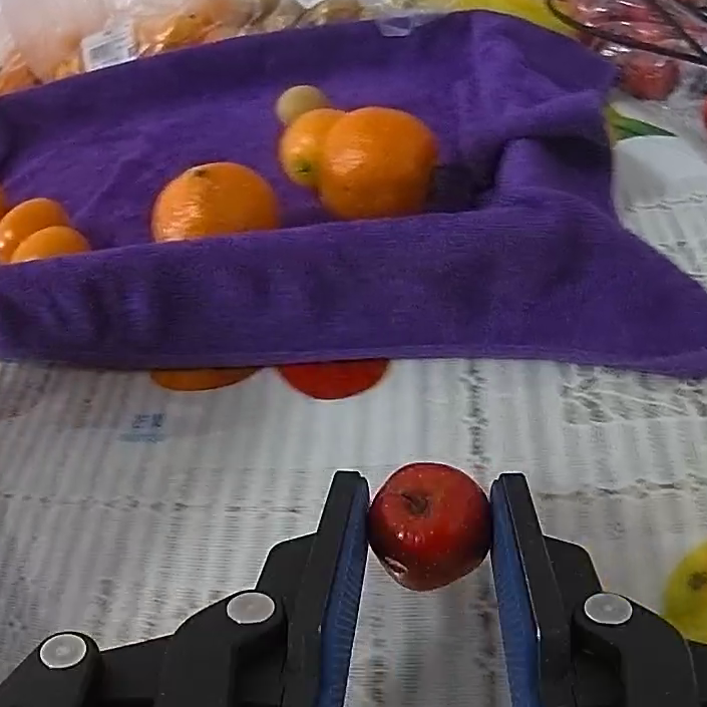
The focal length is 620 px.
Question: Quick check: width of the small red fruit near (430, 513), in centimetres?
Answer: Roughly 2.2 centimetres.

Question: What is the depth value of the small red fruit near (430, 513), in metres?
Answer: It's roughly 0.107 metres from the lens.

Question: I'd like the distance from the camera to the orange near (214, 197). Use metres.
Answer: It's roughly 0.180 metres from the lens.

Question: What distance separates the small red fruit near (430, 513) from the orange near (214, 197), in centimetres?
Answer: About 12.4 centimetres apart.

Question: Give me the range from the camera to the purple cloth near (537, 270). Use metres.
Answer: About 0.161 metres from the camera.

